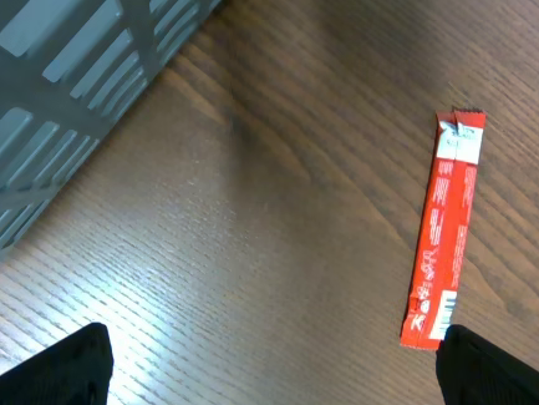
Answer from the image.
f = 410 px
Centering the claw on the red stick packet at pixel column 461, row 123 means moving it 12.4 centimeters right and 0.4 centimeters up.
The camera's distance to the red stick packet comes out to 26.2 centimeters.
